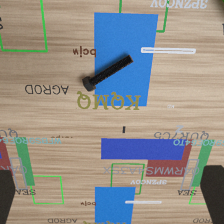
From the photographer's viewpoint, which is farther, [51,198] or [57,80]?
[51,198]

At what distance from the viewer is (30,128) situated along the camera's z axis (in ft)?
0.813

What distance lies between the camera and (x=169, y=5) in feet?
0.620

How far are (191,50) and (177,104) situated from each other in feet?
0.175

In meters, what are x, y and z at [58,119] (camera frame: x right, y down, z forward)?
(-0.053, 0.007, 0.243)

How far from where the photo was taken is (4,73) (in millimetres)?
215

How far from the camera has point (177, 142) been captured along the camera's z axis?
0.864 feet

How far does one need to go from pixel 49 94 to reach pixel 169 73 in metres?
0.112

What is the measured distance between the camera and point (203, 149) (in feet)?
0.884

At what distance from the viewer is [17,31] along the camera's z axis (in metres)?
0.196

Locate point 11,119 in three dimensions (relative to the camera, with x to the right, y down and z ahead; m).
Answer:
(-0.099, 0.008, 0.242)

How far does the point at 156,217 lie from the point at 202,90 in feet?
0.639

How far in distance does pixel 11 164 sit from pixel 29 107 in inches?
3.22

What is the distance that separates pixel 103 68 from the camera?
21.5 cm

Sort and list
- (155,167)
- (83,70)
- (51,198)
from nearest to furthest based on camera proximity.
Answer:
(83,70) → (155,167) → (51,198)

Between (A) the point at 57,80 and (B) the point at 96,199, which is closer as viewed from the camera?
(A) the point at 57,80

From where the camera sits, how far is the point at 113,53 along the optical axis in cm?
20.8
